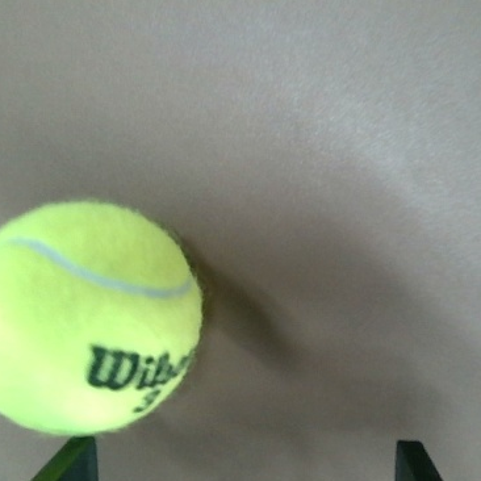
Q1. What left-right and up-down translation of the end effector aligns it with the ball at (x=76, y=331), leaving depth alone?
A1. Left: 1.5 in, up: 1.9 in

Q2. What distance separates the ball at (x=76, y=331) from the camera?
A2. 4.7 in

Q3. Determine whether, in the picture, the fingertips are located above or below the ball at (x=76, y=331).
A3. Below

